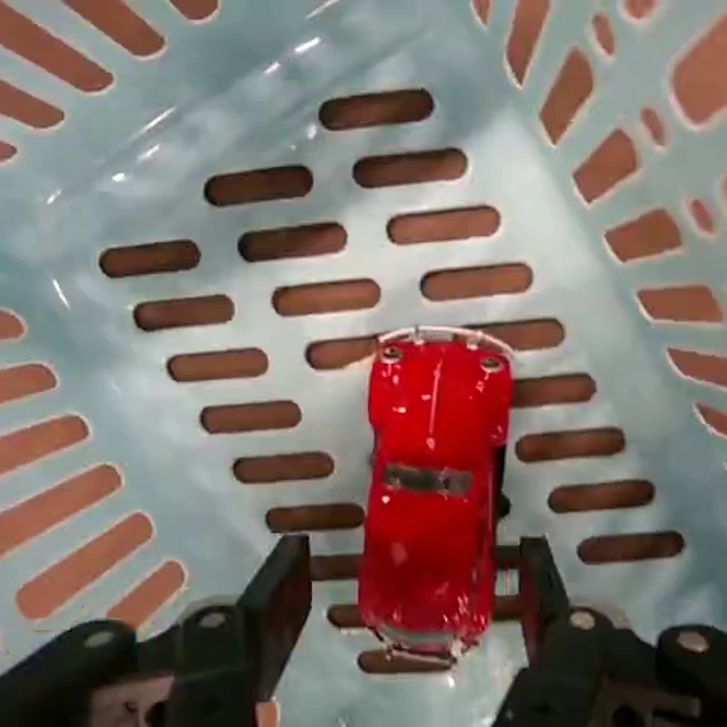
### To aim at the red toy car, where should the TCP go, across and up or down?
Just 4 mm right and 14 mm up.

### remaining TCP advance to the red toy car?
Something like 13 mm.

